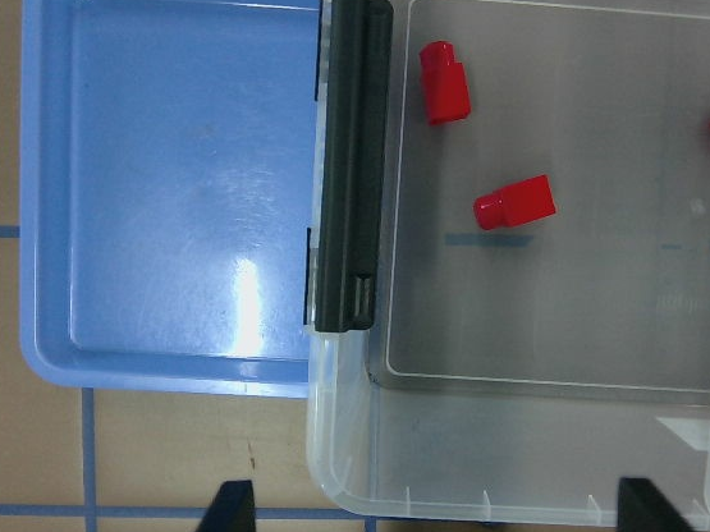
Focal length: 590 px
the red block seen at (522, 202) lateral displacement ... right 8.5 centimeters
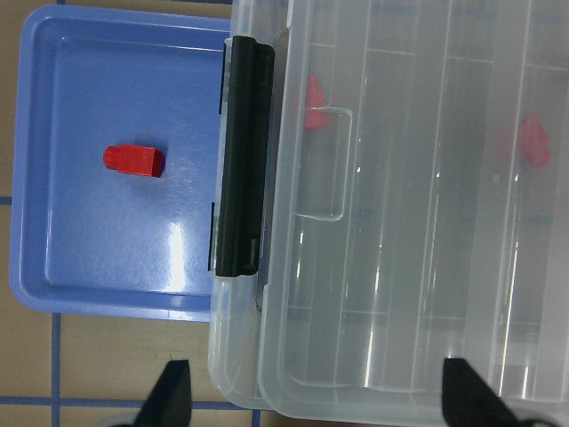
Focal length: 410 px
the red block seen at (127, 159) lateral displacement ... left 18.5 centimeters
